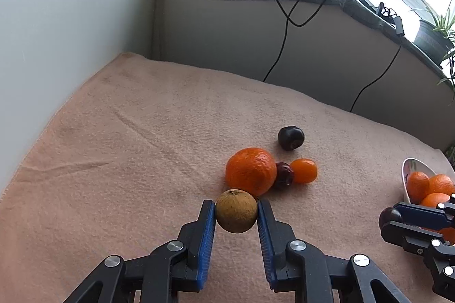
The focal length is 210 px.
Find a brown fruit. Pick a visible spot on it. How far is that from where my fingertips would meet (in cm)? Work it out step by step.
Where the fingertips would meet: at (236, 207), depth ≈ 13.1 cm
Brown fruit: at (236, 211), depth ≈ 10.9 cm
Ahead = object depth - fingertip depth = 10.9 - 13.1 = -2.2 cm
Right of the fingertips ≈ 0.0 cm
Down from the fingertips ≈ -0.3 cm
Straight-line distance = sqrt(ahead^2 + right^2 + down^2) = sqrt((-2.2)^2 + 0.0^2 + (-0.3)^2) = 2.2 cm
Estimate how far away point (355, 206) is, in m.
0.19
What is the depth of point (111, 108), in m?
0.20
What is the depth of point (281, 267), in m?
0.07
